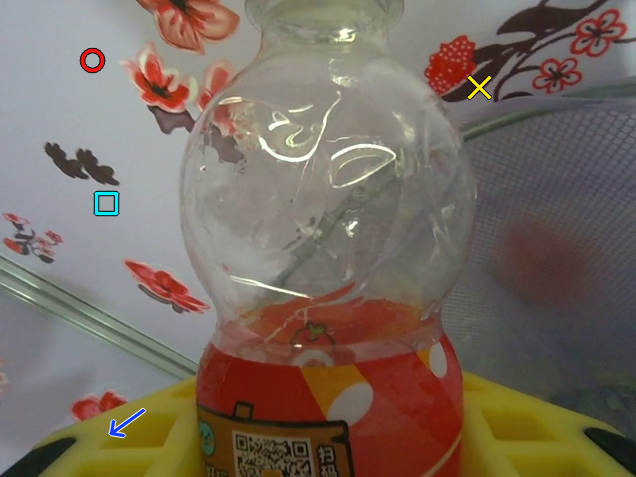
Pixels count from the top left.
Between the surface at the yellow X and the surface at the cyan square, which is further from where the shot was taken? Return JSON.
{"value": "surface at the cyan square"}

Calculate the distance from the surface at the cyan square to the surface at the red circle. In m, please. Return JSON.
{"value_m": 0.161}

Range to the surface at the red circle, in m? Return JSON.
{"value_m": 0.259}

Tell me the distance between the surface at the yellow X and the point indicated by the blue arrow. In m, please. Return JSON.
{"value_m": 0.223}

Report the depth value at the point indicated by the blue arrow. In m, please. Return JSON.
{"value_m": 0.066}

